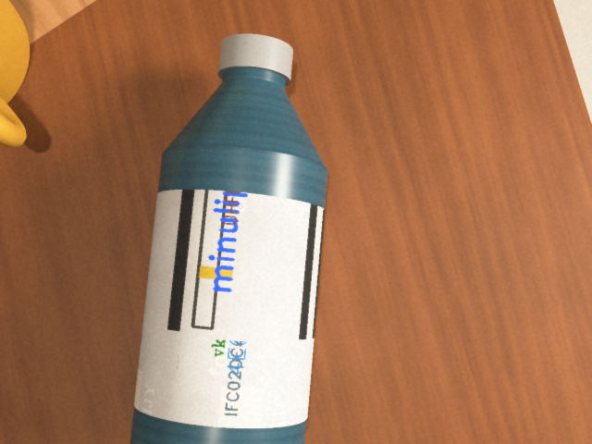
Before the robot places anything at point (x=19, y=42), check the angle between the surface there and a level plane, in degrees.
around 85°
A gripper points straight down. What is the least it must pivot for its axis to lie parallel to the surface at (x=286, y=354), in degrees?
around 46°
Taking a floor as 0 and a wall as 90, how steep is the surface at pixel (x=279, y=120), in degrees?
around 45°
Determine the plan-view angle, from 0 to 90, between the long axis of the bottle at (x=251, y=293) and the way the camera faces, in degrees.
around 0°
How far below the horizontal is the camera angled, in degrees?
around 84°
